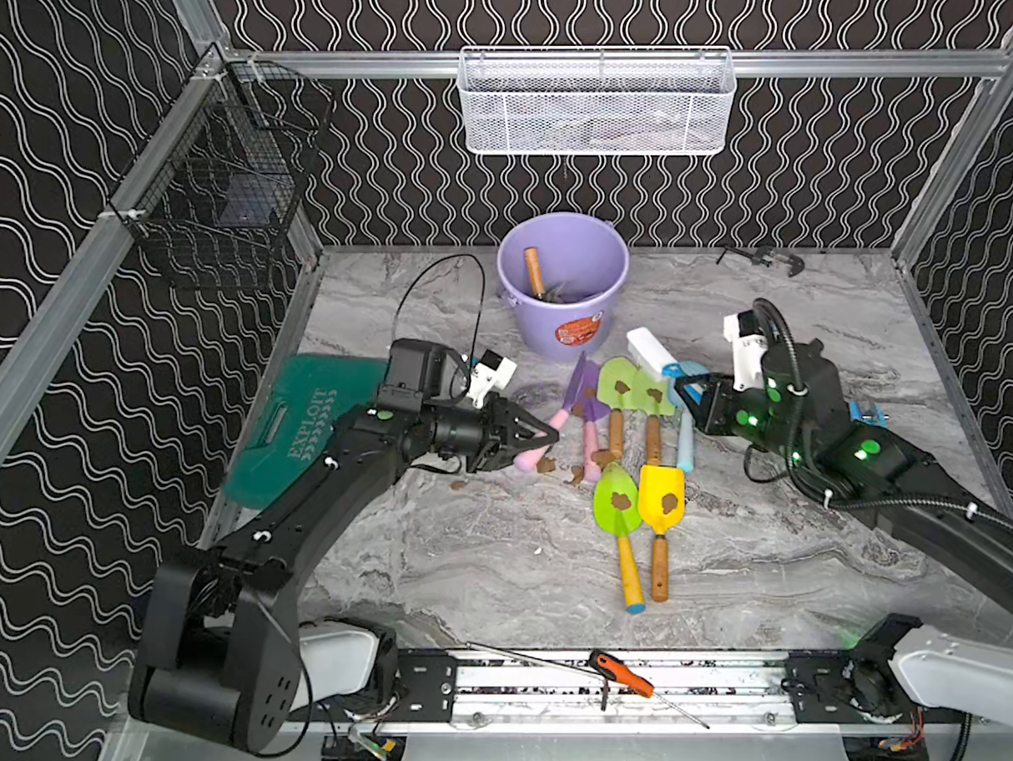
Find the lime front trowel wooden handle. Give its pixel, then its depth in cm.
(532, 264), 104.0 cm
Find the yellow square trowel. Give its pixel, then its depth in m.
(661, 488), 0.915 m
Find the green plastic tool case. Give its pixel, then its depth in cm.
(300, 417), 94.0 cm
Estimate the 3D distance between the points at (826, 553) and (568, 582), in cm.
36.0
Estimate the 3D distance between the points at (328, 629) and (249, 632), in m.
0.243
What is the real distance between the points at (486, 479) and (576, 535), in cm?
15.9
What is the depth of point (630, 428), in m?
0.989
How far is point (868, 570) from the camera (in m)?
0.857
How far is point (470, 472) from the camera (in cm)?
76.0
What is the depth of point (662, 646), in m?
0.795
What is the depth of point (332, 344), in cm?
108.6
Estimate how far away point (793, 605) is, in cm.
82.5
